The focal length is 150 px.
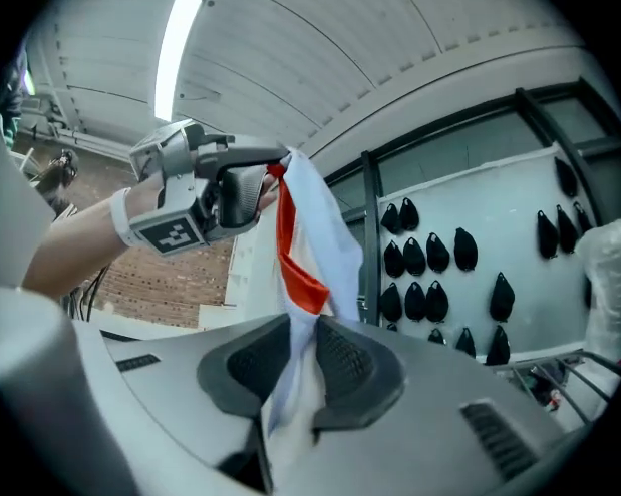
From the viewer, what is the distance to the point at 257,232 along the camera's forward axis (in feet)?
5.074

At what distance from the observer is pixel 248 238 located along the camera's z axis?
69.88 inches

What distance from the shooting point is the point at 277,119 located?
1.379 meters

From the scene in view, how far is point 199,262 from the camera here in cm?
200.6

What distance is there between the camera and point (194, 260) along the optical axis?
1959mm

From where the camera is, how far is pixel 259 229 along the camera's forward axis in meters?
1.565

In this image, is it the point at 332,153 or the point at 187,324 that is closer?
the point at 332,153

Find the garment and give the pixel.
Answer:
[310, 231]

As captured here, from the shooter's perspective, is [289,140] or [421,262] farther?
[289,140]

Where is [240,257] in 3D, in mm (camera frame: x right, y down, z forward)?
(-994, 134, 2028)

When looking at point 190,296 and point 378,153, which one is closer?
point 378,153

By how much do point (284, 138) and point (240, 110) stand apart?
2.086 ft

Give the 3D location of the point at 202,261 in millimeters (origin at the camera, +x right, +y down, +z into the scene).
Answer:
(-1673, 216, 2040)

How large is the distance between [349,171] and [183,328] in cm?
318.3

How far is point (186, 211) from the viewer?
0.102 metres

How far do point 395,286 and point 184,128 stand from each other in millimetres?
1296

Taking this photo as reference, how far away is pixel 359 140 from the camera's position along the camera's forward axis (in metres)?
1.304

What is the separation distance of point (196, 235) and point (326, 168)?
1.939 meters
